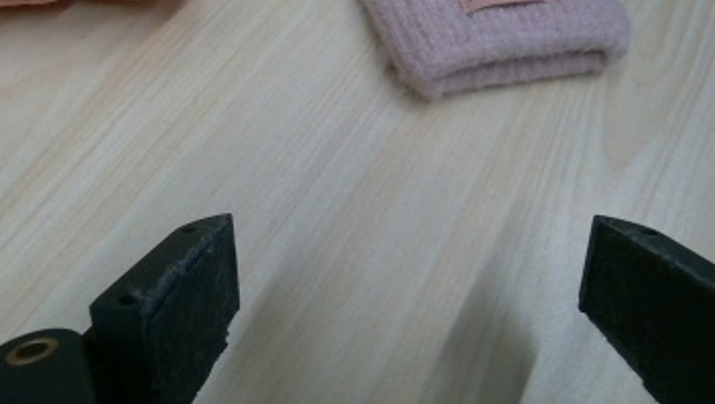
distance from camera to the spot at x=90, y=185, in millimetres?

about 126 mm

how far away is the spot at x=415, y=376 from the camera in this shot
Report lengths in millimetres.

about 108 mm

Which object has the greater depth, the spot at x=525, y=386 or the spot at x=620, y=252?

the spot at x=525, y=386

Report the depth value at the spot at x=291, y=303. Report lengths in millimetres.

about 115 mm

Does the gap between the lens and the spot at x=437, y=206 exceed 70 mm? Yes or no?

yes

Give me the depth of the spot at x=236, y=380. Report lengths in millimetres.

about 107 mm

what is distance between the spot at x=415, y=376 and the spot at x=620, y=252
Report lengths in millimetres.

about 56 mm

